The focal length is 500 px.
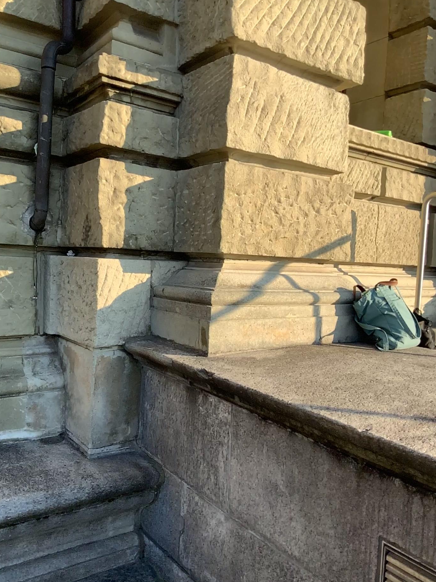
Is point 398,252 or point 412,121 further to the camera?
point 412,121

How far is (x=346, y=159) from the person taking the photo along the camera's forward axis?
3.00 metres

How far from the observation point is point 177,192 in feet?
8.81

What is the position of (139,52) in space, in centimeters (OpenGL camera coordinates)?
(-42, 128, -268)

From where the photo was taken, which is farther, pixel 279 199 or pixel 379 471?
pixel 279 199

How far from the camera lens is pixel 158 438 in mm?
2651

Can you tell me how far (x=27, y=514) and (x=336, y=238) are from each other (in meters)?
2.11

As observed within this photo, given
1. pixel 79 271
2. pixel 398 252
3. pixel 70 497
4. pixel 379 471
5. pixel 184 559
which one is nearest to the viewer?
pixel 379 471

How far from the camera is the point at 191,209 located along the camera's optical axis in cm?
264

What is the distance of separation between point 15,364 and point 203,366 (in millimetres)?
1246

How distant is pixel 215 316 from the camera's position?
7.62ft

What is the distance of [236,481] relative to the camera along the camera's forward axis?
2073 millimetres

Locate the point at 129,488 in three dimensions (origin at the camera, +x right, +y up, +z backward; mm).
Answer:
(-425, -947, -2439)

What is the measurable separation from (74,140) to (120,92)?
0.39m

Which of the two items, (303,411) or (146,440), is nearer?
(303,411)

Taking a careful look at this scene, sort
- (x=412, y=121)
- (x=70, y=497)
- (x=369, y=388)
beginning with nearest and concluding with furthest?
(x=369, y=388) < (x=70, y=497) < (x=412, y=121)

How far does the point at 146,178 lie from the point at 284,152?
0.74m

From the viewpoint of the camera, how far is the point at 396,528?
4.76 ft

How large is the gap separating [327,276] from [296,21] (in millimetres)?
1354

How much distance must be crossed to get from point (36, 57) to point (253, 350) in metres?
2.07

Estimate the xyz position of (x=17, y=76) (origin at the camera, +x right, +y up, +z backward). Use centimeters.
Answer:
(-111, 119, -278)

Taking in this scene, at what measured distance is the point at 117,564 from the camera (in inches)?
102

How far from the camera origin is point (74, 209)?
2705 mm
